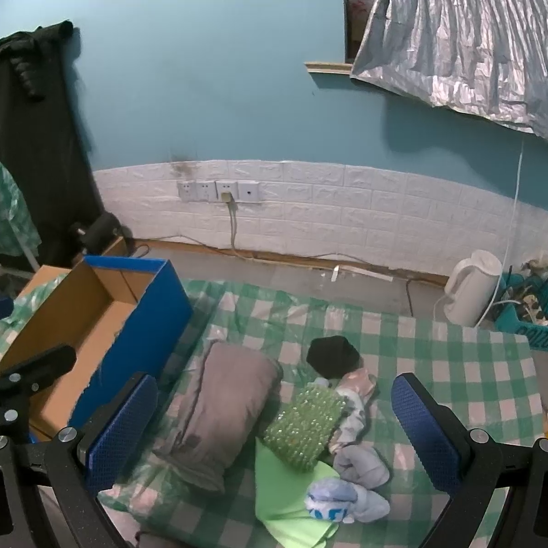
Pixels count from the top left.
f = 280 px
**Determine the physical width of the black cloth at x=333, y=358. [mm]**
59

**How far is the light green cloth at x=282, y=512 from me, looking through this camera (mm)?**
238

**Which of the white kettle at x=473, y=279 and the black cloth at x=333, y=358 is at the front, depth-wise?**
black cloth

